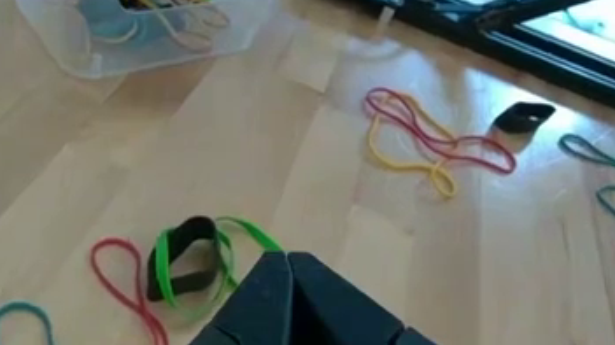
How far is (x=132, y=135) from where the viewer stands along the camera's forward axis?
0.372 meters

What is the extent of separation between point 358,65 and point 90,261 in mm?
328

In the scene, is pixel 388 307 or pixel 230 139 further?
pixel 230 139

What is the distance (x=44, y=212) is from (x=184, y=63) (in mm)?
190

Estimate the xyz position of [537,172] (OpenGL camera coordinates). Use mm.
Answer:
(189, 0, -511)

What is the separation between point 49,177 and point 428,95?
35.0 centimetres

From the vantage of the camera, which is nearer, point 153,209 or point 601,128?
point 153,209

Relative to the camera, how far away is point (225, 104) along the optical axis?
0.430 metres

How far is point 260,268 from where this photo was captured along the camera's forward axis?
96mm

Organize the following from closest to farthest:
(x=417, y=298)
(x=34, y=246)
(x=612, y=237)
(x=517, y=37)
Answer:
1. (x=34, y=246)
2. (x=417, y=298)
3. (x=612, y=237)
4. (x=517, y=37)

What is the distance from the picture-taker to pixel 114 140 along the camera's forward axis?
36.2cm

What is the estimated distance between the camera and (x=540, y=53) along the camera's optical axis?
64.9cm

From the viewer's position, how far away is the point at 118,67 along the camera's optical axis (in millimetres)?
412

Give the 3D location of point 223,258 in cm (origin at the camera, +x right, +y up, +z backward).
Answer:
(-4.9, -5.0, -32.5)

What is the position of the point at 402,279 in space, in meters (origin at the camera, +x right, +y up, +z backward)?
(0.057, -0.067, -0.367)

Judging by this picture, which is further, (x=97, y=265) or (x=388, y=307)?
(x=388, y=307)

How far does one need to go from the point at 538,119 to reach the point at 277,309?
1.715ft

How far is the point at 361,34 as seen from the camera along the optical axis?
0.586 m

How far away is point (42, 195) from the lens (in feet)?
1.023

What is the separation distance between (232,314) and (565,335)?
36.2 cm

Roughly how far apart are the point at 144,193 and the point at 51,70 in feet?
0.428

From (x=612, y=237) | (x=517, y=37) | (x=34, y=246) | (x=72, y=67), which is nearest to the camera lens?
(x=34, y=246)

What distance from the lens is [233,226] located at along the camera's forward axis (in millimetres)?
348
